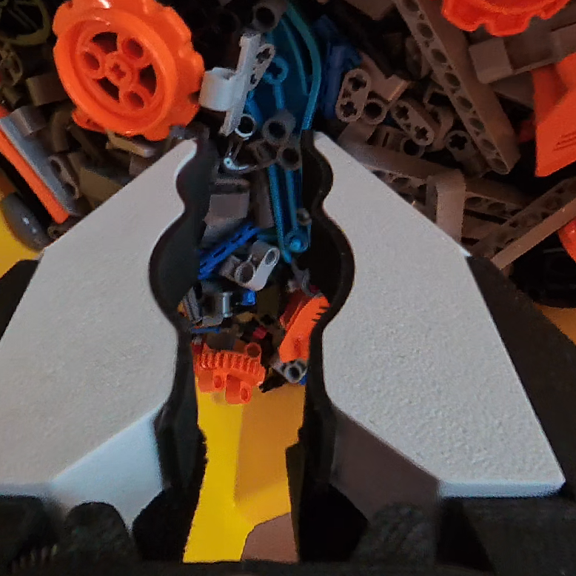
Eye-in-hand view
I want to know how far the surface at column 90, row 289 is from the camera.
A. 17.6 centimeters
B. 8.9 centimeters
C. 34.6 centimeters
B
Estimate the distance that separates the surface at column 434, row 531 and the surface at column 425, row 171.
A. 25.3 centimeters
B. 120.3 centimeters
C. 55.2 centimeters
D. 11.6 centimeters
D
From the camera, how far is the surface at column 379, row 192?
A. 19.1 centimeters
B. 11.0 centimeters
B
